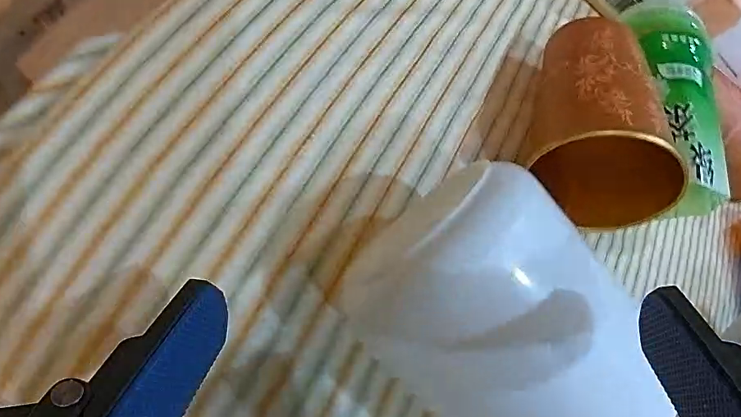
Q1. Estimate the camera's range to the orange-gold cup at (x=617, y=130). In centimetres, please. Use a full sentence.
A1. The orange-gold cup at (x=617, y=130) sits 18.1 centimetres from the camera.

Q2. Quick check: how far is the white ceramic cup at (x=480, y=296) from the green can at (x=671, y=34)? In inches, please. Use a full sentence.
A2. Measured in 3D, the distance from the white ceramic cup at (x=480, y=296) to the green can at (x=671, y=34) is 8.3 inches.

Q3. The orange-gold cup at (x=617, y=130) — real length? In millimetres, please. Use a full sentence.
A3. Tip to tip, the orange-gold cup at (x=617, y=130) measures about 101 millimetres.

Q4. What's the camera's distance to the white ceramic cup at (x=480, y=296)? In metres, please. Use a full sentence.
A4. The white ceramic cup at (x=480, y=296) appears at a camera distance of 0.121 metres.

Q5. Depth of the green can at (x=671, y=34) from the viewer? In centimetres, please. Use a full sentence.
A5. In camera coordinates, the green can at (x=671, y=34) has a depth of 26.1 centimetres.

